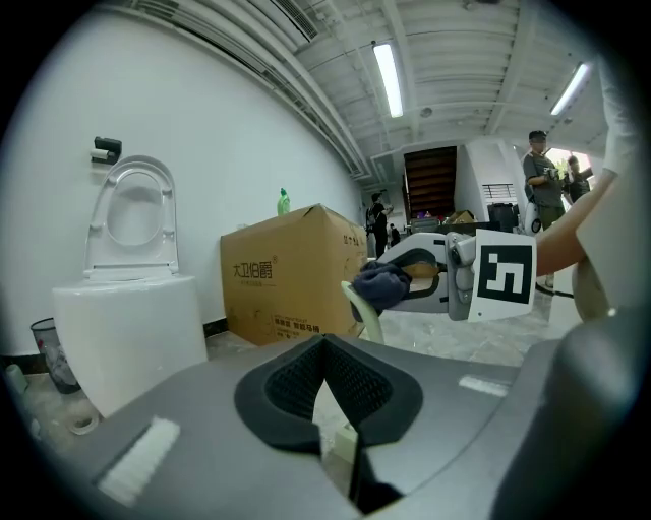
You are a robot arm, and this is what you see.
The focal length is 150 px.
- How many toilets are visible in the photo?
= There is one toilet visible.
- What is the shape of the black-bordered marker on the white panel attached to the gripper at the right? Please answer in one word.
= Square
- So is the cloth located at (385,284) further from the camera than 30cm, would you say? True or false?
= false
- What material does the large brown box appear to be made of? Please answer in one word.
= Cardboard
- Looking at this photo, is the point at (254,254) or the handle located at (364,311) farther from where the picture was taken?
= point at (254,254)
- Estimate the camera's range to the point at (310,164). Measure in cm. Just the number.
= 191.4
